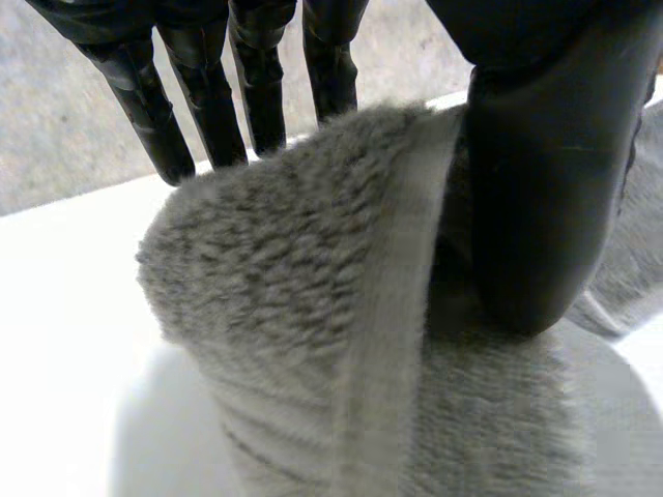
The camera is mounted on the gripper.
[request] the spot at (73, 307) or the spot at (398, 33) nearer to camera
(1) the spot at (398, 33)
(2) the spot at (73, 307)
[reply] 2
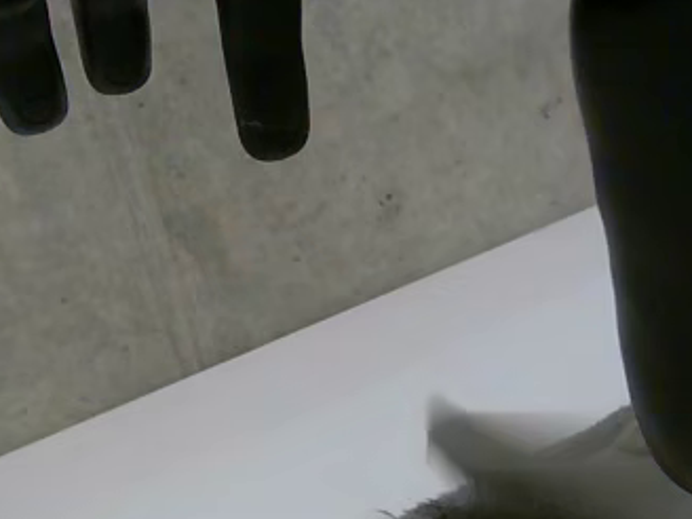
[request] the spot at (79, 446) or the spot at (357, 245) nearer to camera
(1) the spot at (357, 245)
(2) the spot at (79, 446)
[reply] 2
